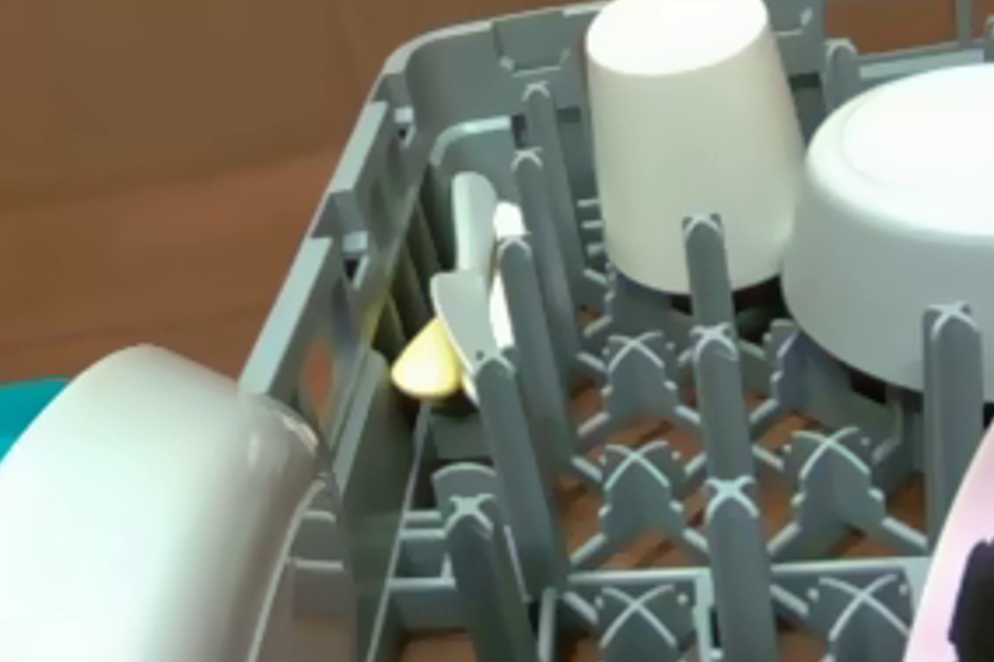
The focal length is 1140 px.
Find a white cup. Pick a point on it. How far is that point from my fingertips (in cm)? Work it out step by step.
Where the fingertips would meet: at (422, 591), depth ≈ 9.5 cm
White cup: at (694, 120), depth ≈ 33.9 cm
Forward = object depth - fingertip depth = 33.9 - 9.5 = 24.4 cm
Right of the fingertips ≈ 8.1 cm
Down from the fingertips ≈ -5.1 cm
Straight-line distance = sqrt(forward^2 + right^2 + down^2) = sqrt(24.4^2 + 8.1^2 + (-5.1)^2) = 26.2 cm
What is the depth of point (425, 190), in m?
0.454
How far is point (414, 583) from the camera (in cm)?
31.3
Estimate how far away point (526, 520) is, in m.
0.285
